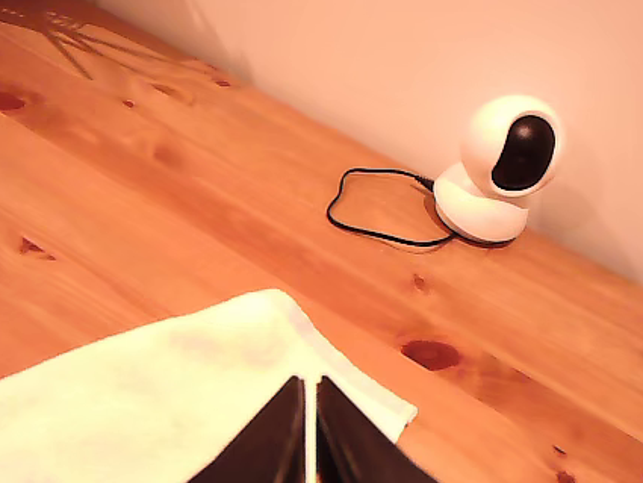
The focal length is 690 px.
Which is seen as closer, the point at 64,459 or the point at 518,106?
the point at 64,459

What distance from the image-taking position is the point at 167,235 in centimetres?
49.3

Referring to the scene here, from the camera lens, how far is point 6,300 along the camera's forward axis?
0.408 m

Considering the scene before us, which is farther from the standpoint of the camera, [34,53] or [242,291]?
[34,53]

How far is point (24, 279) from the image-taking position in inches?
16.77

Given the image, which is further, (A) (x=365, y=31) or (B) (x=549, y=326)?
(A) (x=365, y=31)

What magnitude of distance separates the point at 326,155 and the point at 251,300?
22.6 cm

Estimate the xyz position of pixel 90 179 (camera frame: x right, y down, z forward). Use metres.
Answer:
(-0.177, -0.047, 0.521)

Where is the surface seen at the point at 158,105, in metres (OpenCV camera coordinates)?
(-0.151, -0.126, 0.632)

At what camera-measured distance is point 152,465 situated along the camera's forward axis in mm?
348

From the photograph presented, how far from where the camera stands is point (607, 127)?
22.19 inches

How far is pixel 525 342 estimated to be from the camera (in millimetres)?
497

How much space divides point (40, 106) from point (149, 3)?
223 mm

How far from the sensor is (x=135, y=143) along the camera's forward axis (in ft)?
1.881

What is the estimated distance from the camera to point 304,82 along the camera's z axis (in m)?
0.689

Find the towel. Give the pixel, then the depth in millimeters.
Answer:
(77, 461), 340 millimeters

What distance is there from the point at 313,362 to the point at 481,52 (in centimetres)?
31.5

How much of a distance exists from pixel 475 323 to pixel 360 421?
406 millimetres
